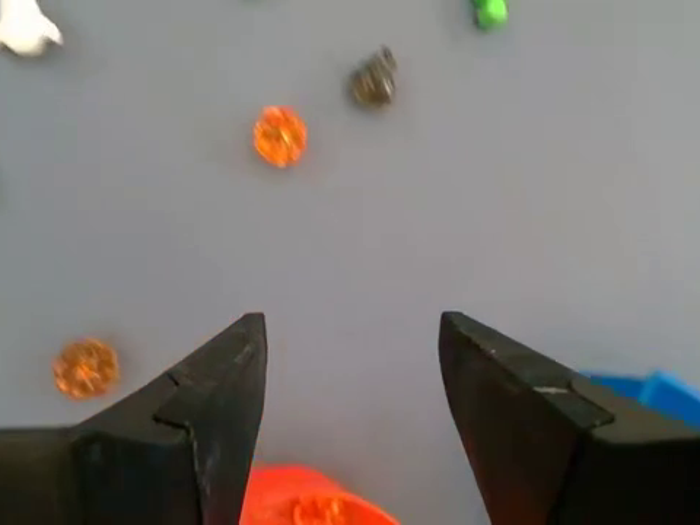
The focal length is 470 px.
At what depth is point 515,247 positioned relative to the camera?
10.13 inches

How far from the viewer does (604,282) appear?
281mm

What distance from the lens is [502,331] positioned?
25.6cm

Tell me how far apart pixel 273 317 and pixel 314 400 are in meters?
0.044

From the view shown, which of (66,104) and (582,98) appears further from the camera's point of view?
(582,98)

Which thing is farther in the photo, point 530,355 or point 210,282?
point 210,282

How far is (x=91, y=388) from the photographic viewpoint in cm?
17.8

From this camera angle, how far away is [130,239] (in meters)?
0.187

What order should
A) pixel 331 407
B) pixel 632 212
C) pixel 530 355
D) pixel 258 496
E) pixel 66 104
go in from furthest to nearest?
1. pixel 632 212
2. pixel 331 407
3. pixel 258 496
4. pixel 66 104
5. pixel 530 355

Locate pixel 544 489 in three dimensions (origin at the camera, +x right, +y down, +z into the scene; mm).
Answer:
(28, 33, 71)

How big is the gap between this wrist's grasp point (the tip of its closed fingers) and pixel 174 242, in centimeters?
11.5

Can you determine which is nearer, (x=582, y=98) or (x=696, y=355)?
(x=582, y=98)

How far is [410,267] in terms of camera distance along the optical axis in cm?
23.5

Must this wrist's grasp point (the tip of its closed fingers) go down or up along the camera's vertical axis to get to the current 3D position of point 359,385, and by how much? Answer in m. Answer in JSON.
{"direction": "down", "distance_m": 0.040}

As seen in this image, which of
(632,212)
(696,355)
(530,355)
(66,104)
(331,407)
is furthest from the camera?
(696,355)

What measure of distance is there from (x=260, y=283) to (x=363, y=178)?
69 mm

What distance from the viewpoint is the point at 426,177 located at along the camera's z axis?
0.776 ft

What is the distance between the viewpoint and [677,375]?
30.4 centimetres

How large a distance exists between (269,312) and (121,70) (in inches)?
4.64

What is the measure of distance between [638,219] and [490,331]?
9.43 inches

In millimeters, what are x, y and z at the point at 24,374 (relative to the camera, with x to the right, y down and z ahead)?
(-128, 44, 174)

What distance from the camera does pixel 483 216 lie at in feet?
0.818

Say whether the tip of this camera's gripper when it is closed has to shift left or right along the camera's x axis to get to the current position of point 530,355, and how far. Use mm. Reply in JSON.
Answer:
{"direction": "right", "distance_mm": 31}

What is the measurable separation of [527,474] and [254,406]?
4.7 centimetres

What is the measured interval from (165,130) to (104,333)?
0.286ft

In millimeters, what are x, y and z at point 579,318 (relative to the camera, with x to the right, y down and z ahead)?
(126, 31, 275)

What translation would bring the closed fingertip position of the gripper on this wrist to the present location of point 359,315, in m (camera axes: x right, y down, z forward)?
(0.004, 0.007, 0.116)
